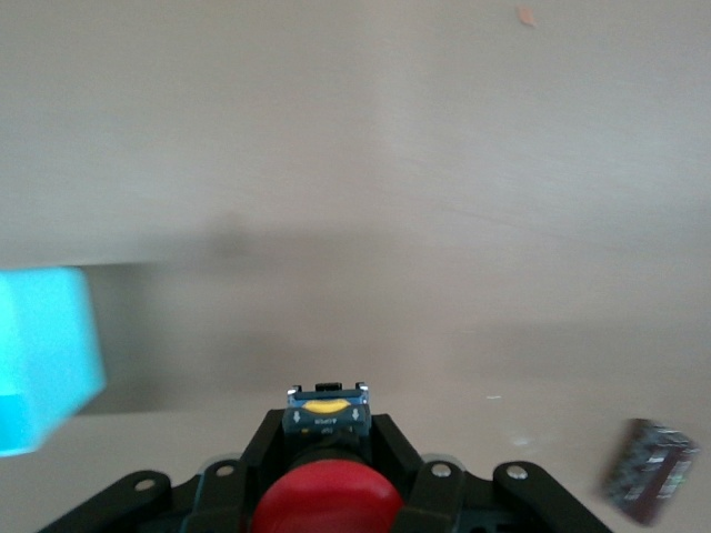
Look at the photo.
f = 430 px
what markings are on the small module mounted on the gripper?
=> It has a yellow oval and small white arrows on a dark face.
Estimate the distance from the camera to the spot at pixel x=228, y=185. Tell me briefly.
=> It's 28.6 cm away.
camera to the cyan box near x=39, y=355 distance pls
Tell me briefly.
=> About 26.0 cm.
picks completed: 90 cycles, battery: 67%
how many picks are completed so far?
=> 90 cycles
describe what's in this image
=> A black gripper with a red rounded part and a small servo-like module points at a pale, shiny surface, with a bright cyan block on the left and a blurry dark patterned box at lower right.
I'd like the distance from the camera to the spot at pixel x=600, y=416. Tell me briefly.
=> The spot at pixel x=600, y=416 sits about 29.4 cm away.
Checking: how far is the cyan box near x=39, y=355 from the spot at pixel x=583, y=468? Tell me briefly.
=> About 36.6 cm.
